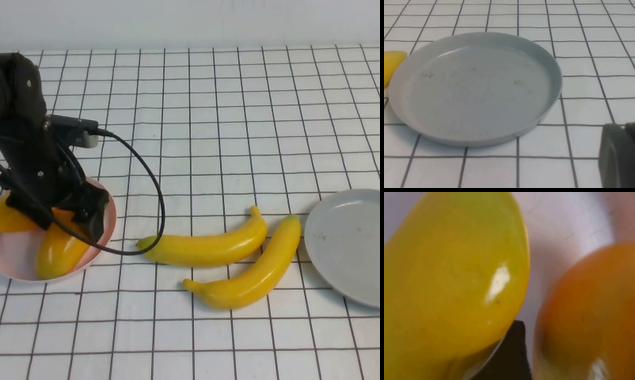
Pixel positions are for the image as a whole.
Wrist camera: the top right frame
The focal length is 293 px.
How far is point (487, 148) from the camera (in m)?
0.290
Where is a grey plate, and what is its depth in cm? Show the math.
Pixel: (474, 91)
Edge pixels: (388, 89), (561, 89)
Apparent size = 561 - 388 = 173 px
Actual size ≈ 19.2 cm
Depth = focal length × actual size / apparent size = 293 × 19.2 / 173 = 32.5 cm
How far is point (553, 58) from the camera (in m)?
0.371
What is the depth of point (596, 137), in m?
0.302
